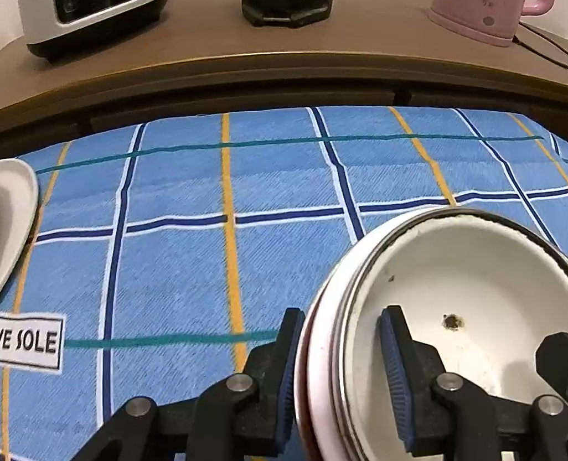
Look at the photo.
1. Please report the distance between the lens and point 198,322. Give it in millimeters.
178 mm
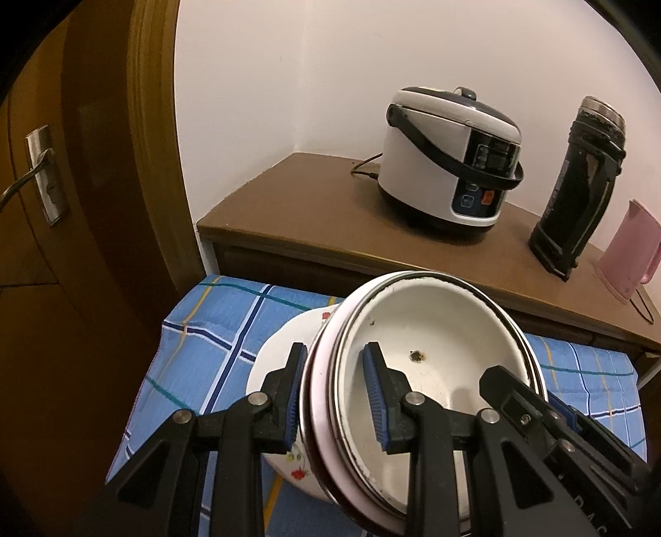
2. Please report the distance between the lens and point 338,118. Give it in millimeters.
532 mm
